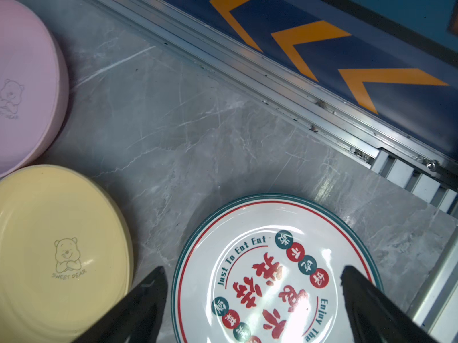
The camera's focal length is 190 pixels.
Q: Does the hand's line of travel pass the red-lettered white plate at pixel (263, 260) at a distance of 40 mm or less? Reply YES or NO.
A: NO
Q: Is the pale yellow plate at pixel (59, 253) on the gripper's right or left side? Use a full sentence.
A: Compared with the jaws, the pale yellow plate at pixel (59, 253) is off to the left.
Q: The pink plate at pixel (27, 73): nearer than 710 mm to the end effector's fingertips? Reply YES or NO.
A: YES
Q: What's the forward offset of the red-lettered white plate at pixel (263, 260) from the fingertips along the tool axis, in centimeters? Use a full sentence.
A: The forward distance from the fingertips along the gripper's axis to the red-lettered white plate at pixel (263, 260) is 7.7 cm.
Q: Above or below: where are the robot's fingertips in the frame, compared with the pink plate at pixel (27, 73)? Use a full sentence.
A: The robot's fingertips appear below the pink plate at pixel (27, 73) in the frame.
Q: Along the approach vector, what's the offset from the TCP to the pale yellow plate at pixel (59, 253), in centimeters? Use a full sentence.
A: Looking down the gripper's axis, the fingertips are behind the pale yellow plate at pixel (59, 253) by 10.1 cm.
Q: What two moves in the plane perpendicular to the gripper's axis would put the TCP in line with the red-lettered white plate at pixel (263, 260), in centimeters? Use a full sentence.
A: In the tool frame, pointing the fingers straight at the red-lettered white plate at pixel (263, 260) calls for a shift of 1.2 cm right and 8.6 cm down.
